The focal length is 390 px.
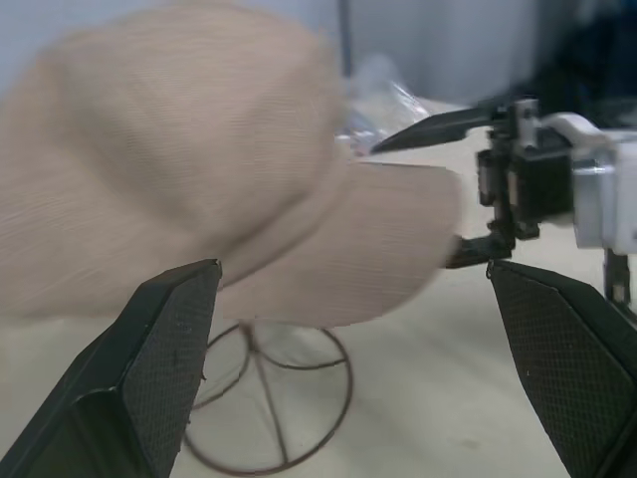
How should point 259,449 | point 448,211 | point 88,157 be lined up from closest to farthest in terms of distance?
point 88,157 < point 448,211 < point 259,449

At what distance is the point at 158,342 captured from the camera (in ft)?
0.219

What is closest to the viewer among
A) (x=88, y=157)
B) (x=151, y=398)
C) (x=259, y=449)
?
(x=151, y=398)

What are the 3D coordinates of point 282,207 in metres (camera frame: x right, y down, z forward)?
(-0.015, -0.014, 0.162)

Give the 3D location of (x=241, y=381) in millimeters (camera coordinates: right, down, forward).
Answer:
(-66, 121, 334)

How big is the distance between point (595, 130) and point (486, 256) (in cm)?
8.5

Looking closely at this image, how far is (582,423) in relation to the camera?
0.221 ft

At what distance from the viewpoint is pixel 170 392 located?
7.1 centimetres

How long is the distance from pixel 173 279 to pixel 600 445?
8.2 centimetres

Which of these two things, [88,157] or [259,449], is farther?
[259,449]

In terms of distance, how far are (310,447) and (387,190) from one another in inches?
7.99

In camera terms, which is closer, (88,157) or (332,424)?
(88,157)

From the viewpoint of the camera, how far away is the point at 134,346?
0.061 meters

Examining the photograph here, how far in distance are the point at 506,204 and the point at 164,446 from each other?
0.205 metres

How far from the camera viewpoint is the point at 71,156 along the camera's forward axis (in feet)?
0.460

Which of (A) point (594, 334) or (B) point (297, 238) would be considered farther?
(B) point (297, 238)

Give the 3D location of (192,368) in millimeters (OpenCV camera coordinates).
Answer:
(-27, 27, 83)

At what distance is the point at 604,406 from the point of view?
2.46 inches

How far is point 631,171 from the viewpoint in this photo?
6.29 inches

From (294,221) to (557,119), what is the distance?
148 millimetres

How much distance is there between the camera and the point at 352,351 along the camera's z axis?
0.349 meters

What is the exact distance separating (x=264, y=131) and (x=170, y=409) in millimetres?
105

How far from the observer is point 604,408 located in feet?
0.205
